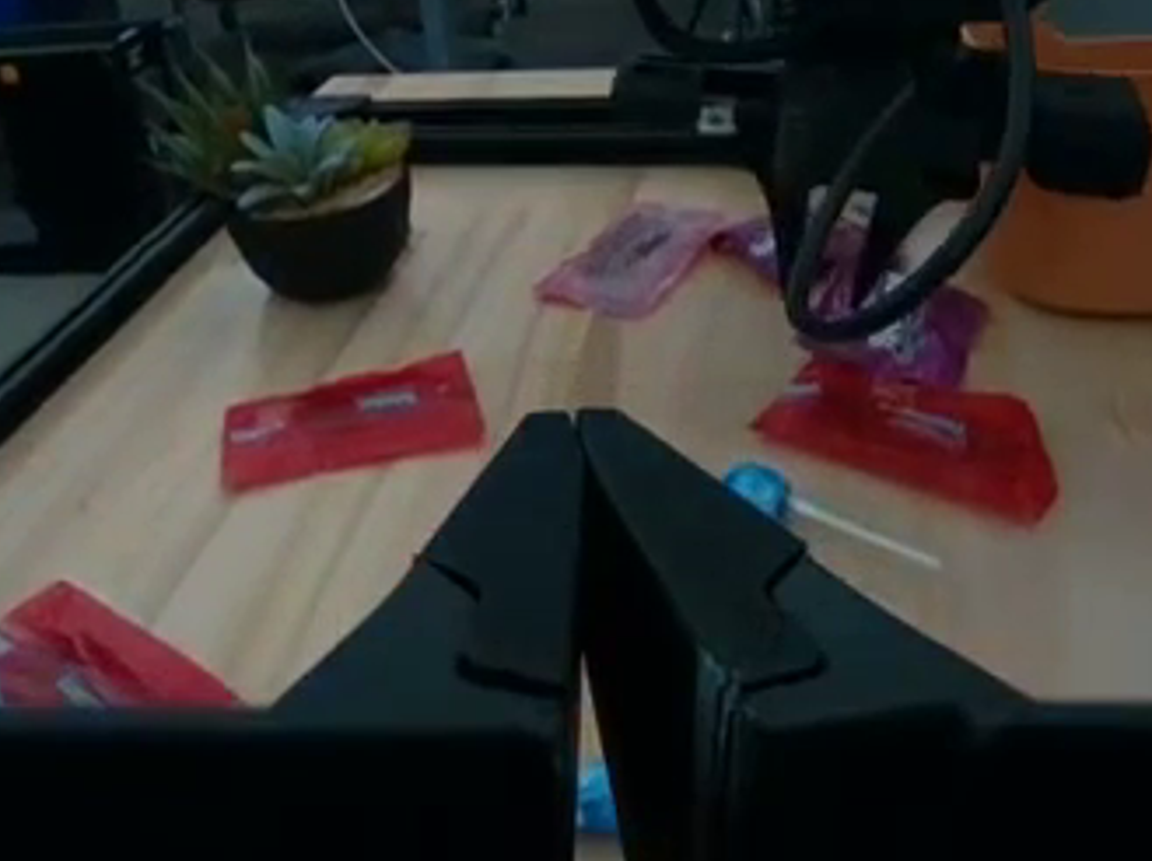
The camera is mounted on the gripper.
If you slide a card upward over the picture from the bottom, which of the plant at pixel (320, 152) or the red packet at pixel (372, 418) disappears later?
The plant.
From which side should air be blown at the red packet at pixel (372, 418) to move it away from the photo's middle, left or right?
Right.
Would the plant have a bigger row number than the red packet at pixel (372, 418) in an image array where row 0 is the top?
No.
